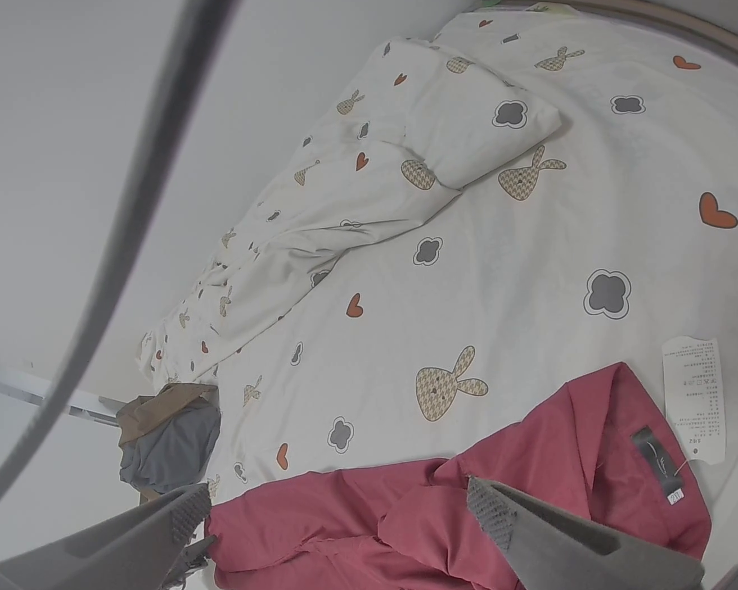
Input: Distance from camera to the spot at (x=389, y=372): does it exceed 20 centimeters?
Output: Yes.
Input: Which one is more in the foreground, the spot at (x=418, y=430) or the spot at (x=318, y=136)?
Output: spot at (x=418, y=430)
Input: Between the spot at (x=389, y=372) and the spot at (x=209, y=382), what's the distance? I need it in cm. Number only.
Output: 68.2
Input: Estimate the camera's range to the spot at (x=316, y=99). I need it in cm. Number only.
Output: 80.3
Input: How far away from the viewer does the spot at (x=209, y=382) sit? I need it in cm. Number only.
Output: 77.7
Input: Can you tell how far the spot at (x=212, y=384) is from the camera? I need it in cm. Number only.
Output: 76.1
Input: How far into the scene is the spot at (x=423, y=430), counting from the camera? I need it in cm. Number only.
Output: 28.8
Input: In three-dimensional space, how far apart are the spot at (x=316, y=99) and the spot at (x=418, y=430)? I need it in cm. Number only.
Output: 92.0
